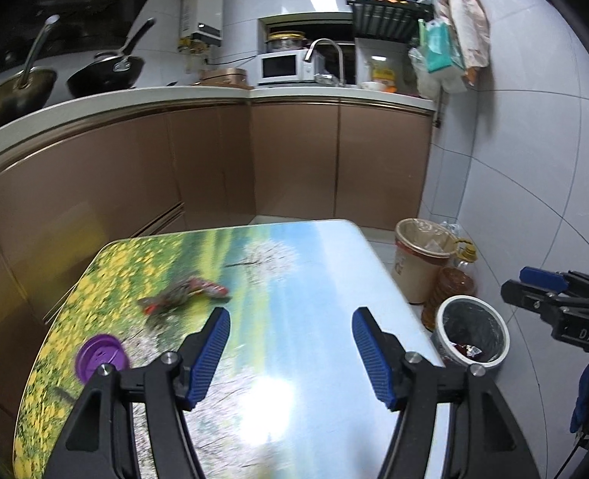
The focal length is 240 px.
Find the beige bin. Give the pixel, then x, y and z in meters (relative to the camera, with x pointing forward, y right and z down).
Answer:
(415,274), at (0.807, 0.456, 0.127)

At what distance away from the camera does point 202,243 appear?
0.439 m

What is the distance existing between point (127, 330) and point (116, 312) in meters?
0.052

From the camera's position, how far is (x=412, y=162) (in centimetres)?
101.4

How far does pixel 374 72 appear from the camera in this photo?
119.9 centimetres

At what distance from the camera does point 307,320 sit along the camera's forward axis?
0.283 m

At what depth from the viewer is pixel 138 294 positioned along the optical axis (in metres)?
0.312

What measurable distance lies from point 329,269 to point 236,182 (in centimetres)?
85.9

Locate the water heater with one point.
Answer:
(202, 15)

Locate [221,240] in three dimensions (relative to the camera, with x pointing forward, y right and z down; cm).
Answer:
(44.4, -14.1, 0.2)

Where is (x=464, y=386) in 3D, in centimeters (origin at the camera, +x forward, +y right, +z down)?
(5.6, 6.2, 5.2)

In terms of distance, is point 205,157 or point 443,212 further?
point 443,212

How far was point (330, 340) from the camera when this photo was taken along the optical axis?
25.8 cm

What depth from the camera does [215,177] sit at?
912mm

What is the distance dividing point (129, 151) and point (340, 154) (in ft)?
3.024

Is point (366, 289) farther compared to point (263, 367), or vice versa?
point (366, 289)

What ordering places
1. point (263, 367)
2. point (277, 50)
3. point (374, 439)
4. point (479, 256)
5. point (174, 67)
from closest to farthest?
point (374, 439), point (263, 367), point (479, 256), point (174, 67), point (277, 50)

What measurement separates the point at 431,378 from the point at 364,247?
0.369m

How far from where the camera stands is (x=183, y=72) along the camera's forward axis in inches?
46.29
